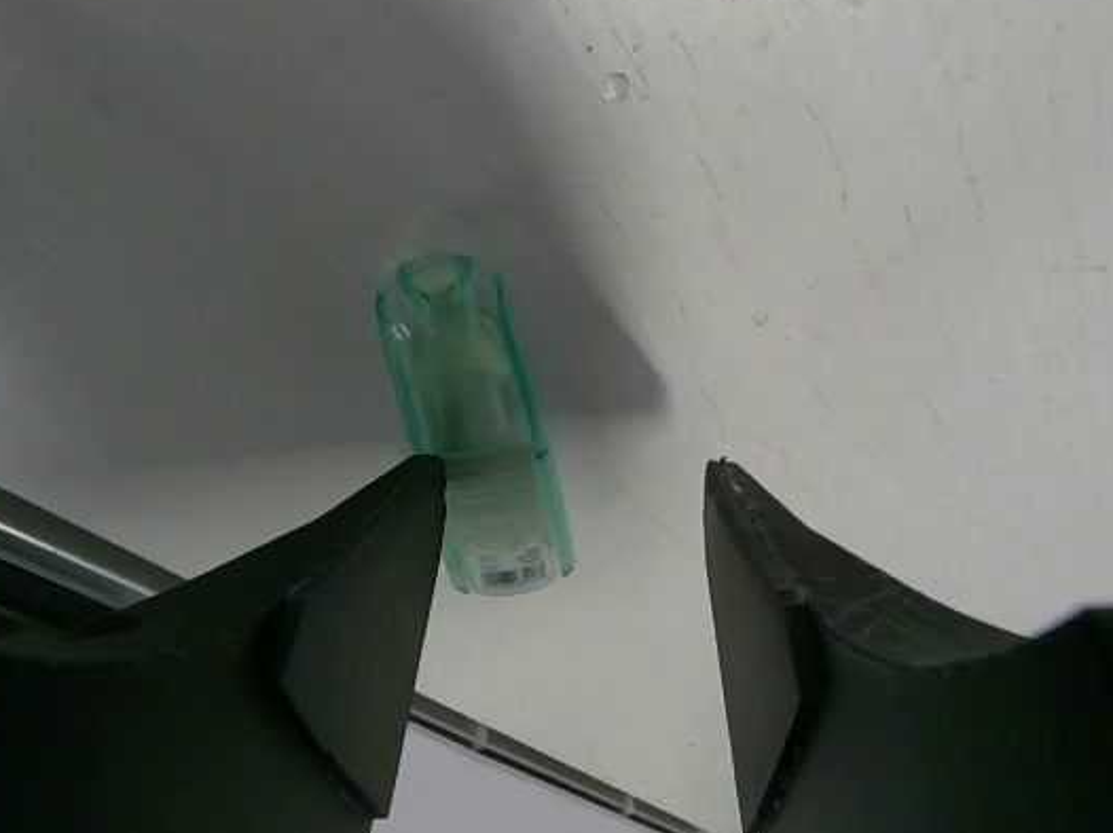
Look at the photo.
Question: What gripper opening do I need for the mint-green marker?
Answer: It's about 2.3 cm across.

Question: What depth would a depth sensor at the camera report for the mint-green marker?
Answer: It's roughly 14.5 cm from the lens.

